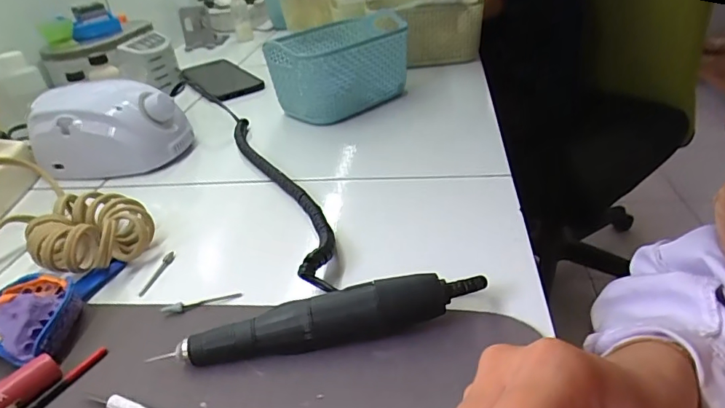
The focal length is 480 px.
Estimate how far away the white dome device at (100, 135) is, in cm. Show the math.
Endpoints: (27, 137), (188, 120)
True size ≈ 16.8 cm
Apparent size = sqrt((188 - 27)^2 + (137 - 120)^2) = 162 px
Distance from the camera = focal length * true size / apparent size = 480 * 16.8 / 162 = 49.8 cm
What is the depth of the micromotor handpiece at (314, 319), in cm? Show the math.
Endpoints: (144, 362), (486, 278)
True size ≈ 19.6 cm
Apparent size = sqrt((486 - 144)^2 + (362 - 278)^2) = 352 px
Distance from the camera = focal length * true size / apparent size = 480 * 19.6 / 352 = 26.7 cm
